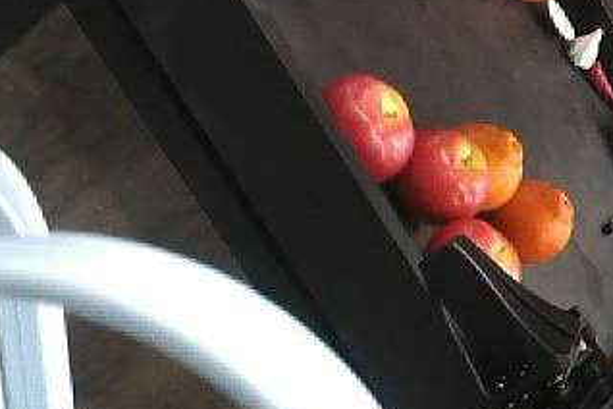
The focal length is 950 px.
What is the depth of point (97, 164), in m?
0.88
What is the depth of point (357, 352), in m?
0.81
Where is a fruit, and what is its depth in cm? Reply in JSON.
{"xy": [371, 109], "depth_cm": 86.4}
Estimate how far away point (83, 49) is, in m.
0.83
